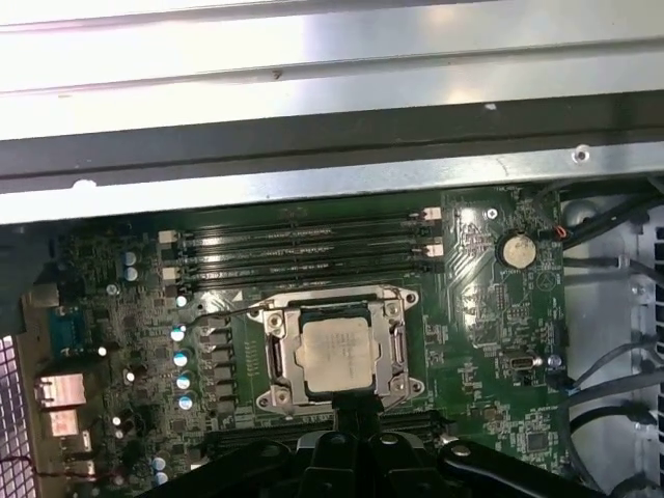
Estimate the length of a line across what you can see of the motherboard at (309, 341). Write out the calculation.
Actual size: about 30.6 cm
Edges: (53, 356), (564, 327)
Size in the image = sqrt((564 - 53)^2 + (356 - 327)^2) = 512 px
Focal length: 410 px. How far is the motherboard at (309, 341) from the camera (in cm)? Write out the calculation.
Depth = focal length * actual size / size in the image = 410 * 30.6 / 512 = 24.5 cm
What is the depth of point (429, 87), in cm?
26.5
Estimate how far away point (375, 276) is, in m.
0.248
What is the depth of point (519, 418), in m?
0.259
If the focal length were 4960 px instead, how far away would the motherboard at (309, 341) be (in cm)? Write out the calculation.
Depth = focal length * actual size / size in the image = 4960 * 30.6 / 512 = 296.4 cm
